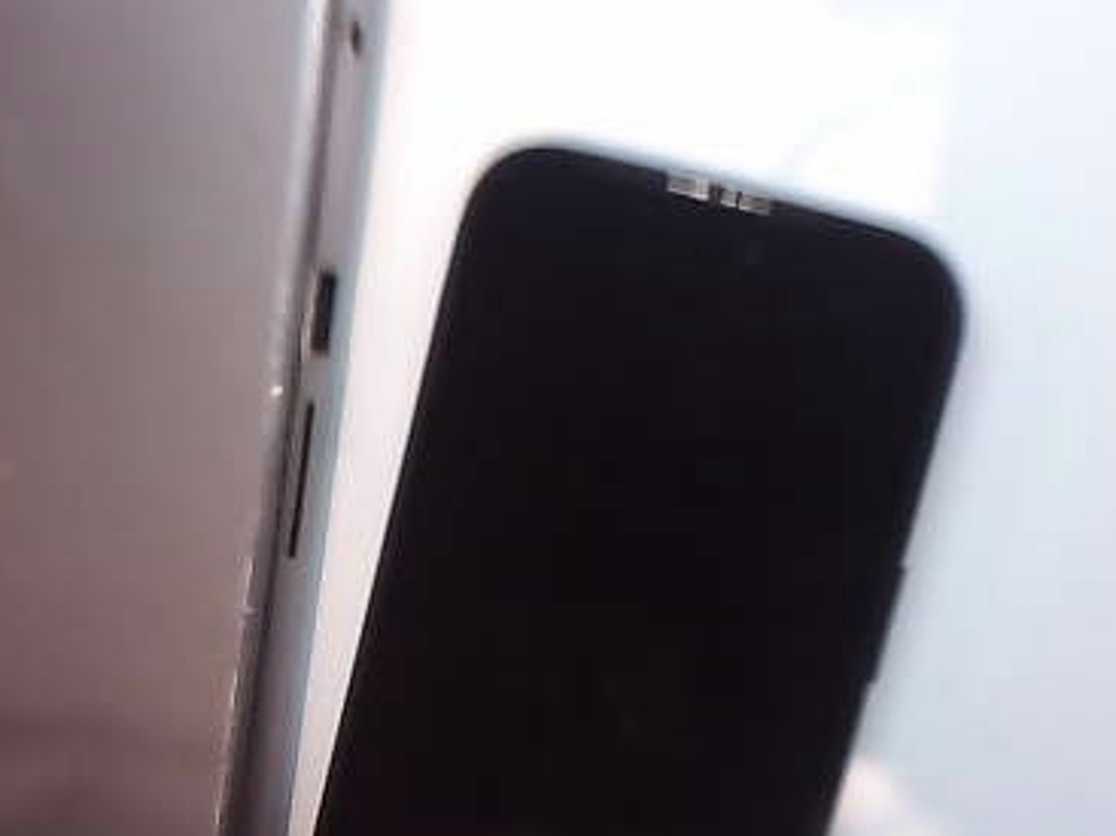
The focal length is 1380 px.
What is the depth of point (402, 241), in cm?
22.9
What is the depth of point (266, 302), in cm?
21.6
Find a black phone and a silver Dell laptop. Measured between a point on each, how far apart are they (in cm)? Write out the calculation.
Black phone: pixel (685, 390), depth ≈ 20.5 cm
Silver Dell laptop: pixel (50, 110), depth ≈ 22.6 cm
Offset in the image plane ≈ 11.3 cm
Depth offset = 22.6 - 20.5 = 2.1 cm
Straight-line distance = sqrt(offset in the image plane^2 + depth offset^2) = sqrt(11.3^2 + 2.1^2) = 11.5 cm
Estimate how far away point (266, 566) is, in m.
0.22
